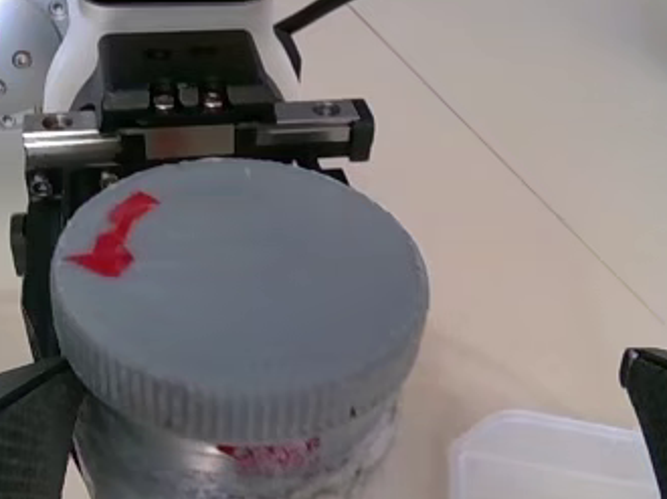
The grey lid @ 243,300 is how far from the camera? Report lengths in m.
0.095 m
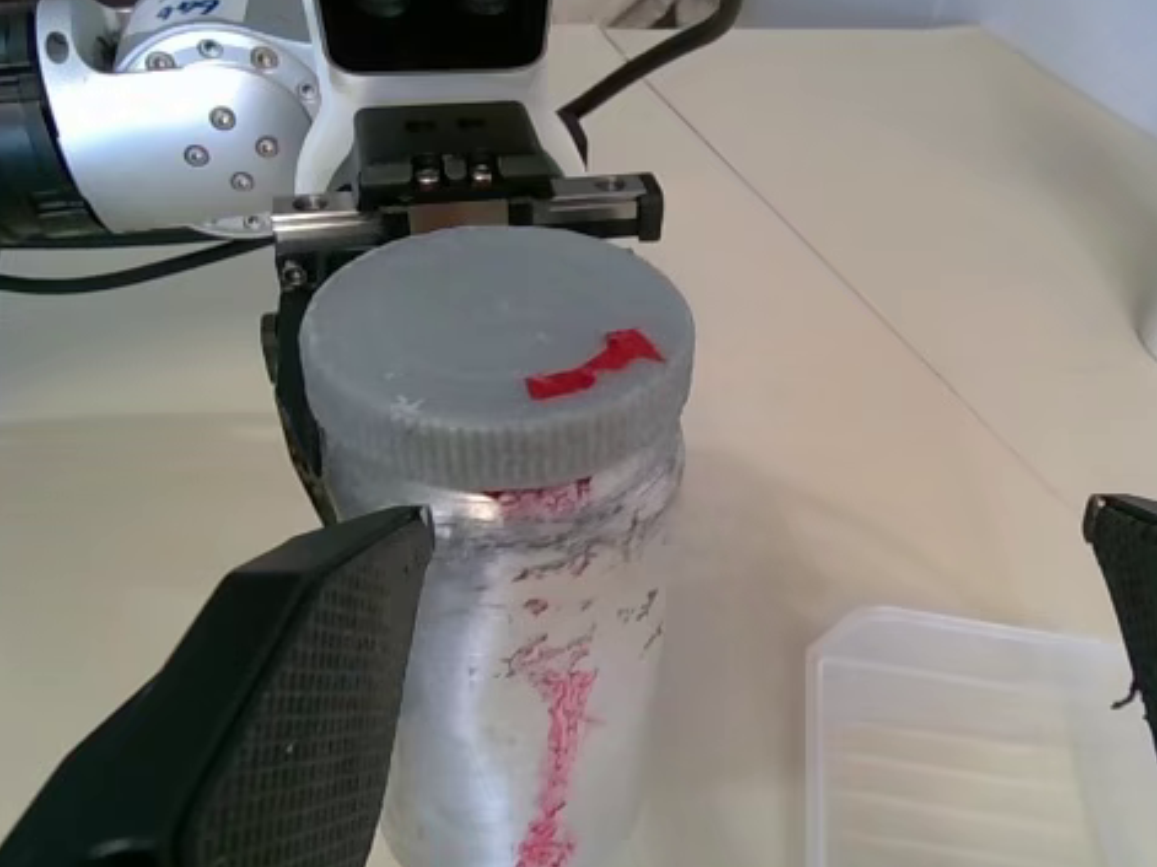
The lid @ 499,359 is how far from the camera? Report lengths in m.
0.120 m
